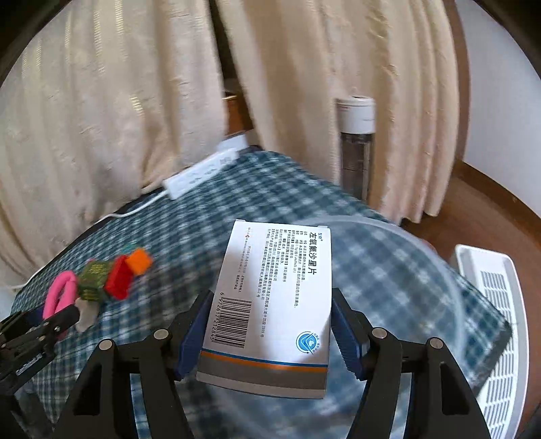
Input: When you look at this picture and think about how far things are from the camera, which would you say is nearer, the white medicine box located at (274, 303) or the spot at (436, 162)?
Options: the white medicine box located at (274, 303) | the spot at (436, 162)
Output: the white medicine box located at (274, 303)
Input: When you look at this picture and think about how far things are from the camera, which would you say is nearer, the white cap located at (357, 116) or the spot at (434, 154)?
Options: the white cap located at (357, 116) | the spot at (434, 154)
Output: the white cap located at (357, 116)
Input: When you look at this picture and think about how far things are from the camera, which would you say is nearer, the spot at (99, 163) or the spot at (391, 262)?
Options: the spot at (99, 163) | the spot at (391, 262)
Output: the spot at (391, 262)
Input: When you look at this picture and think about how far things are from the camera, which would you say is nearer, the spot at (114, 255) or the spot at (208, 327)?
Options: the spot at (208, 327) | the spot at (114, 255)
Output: the spot at (208, 327)
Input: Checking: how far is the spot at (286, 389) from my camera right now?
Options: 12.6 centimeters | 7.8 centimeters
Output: 7.8 centimeters
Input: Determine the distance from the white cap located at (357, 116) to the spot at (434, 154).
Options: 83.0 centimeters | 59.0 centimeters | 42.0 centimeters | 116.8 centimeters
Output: 83.0 centimeters
